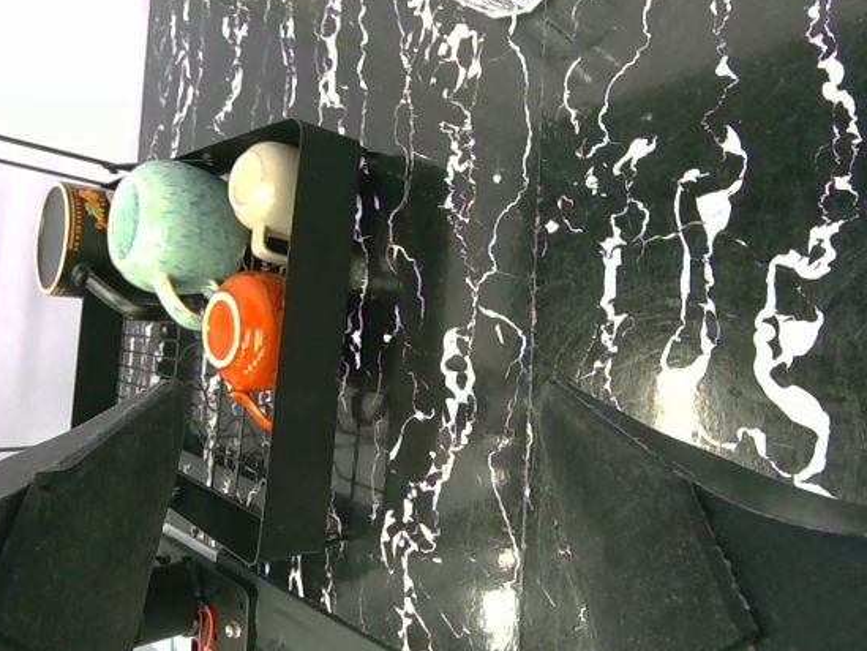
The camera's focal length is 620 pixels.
[request] Given the gripper's current pointing direction, how far ahead of the fingertips is the teal mug at <177, 237>? Use a full sentence.
[reply] Only counting the approach direction, the teal mug at <177, 237> is forward of the fingertip plane by 26.3 cm.
[request] To grab the beige mug at <264, 174>, do I steer left or right? Use a full sentence.
[reply] Relative to my fingers, the beige mug at <264, 174> is on my left.
[request] Estimate how much forward motion is left before the fingertips come level with the orange handle at <240, 397>. Use a full sentence.
[reply] Depth-wise, along the approach, the orange handle at <240, 397> lies in front of the fingers by 14.4 cm.
[request] Is the dark mug at <71, 247> to the gripper's left or to its right? Use a full sentence.
[reply] To reach the dark mug at <71, 247>, the hand has to go left.
[request] If the hand keeps moving straight where it points, how far until the fingertips are level with the beige mug at <264, 174>? Use a full sentence.
[reply] The fingertips would come level with the beige mug at <264, 174> after a forward move of 25.0 cm.
